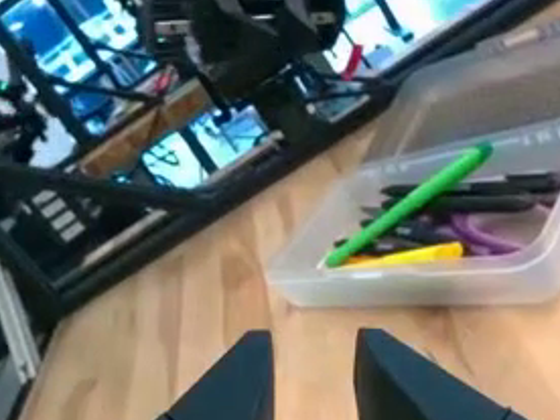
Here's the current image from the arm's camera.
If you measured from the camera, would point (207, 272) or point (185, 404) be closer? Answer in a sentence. It looks like point (185, 404) is nearer.
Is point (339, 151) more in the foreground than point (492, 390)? no
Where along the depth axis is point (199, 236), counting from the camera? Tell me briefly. 75 centimeters from the camera.
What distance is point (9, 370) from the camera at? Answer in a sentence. That's 74 centimeters.
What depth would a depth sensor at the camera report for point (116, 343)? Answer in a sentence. It's roughly 63 centimeters from the lens.
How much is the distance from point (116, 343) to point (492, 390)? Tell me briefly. About 41 centimeters apart.
